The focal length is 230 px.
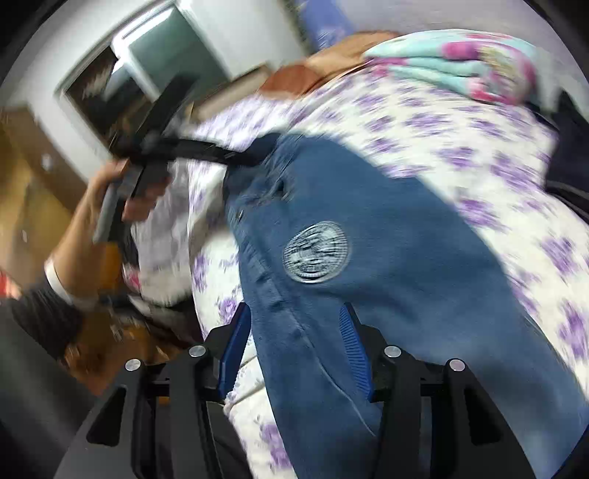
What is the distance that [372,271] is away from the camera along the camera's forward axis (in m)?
0.151

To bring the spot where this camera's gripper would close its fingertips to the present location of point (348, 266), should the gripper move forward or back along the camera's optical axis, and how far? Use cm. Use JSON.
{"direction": "forward", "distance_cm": 3.1}

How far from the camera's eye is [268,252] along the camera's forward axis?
0.202 metres

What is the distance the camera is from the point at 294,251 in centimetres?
19.0

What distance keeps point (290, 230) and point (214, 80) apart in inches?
65.26

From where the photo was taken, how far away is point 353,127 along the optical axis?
0.305 m

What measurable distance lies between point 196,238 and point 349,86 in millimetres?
470

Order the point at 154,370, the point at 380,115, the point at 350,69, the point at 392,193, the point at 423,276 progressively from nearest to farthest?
the point at 154,370, the point at 423,276, the point at 392,193, the point at 380,115, the point at 350,69

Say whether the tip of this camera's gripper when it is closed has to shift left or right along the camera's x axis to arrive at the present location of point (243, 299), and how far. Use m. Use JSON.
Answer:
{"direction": "left", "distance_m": 0.047}

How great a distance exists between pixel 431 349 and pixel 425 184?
0.443 ft

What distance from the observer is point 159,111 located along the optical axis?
18.5cm

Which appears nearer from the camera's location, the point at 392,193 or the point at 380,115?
the point at 392,193

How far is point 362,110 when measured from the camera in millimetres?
331

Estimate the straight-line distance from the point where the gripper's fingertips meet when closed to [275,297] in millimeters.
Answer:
48

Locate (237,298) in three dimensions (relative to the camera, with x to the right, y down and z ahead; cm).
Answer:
(-5.5, 4.4, 20.5)

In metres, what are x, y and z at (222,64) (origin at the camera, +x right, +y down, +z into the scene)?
(-0.503, -1.276, 1.099)

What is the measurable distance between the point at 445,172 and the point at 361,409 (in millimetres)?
216

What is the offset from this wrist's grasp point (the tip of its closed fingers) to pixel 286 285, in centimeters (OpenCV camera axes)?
(-0.8, -1.0, 4.8)

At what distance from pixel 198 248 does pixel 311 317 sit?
201mm

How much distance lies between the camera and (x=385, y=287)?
0.141 meters

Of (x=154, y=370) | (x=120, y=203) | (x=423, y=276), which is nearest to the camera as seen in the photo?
(x=154, y=370)

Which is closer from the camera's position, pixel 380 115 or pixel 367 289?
pixel 367 289

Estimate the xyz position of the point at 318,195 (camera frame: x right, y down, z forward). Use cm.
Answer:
(2.2, -5.2, 20.7)

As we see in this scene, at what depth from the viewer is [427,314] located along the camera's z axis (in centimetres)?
11.8

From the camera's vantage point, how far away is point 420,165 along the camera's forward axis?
7.67 inches

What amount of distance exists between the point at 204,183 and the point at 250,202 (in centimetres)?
22.0

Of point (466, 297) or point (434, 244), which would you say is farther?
point (434, 244)
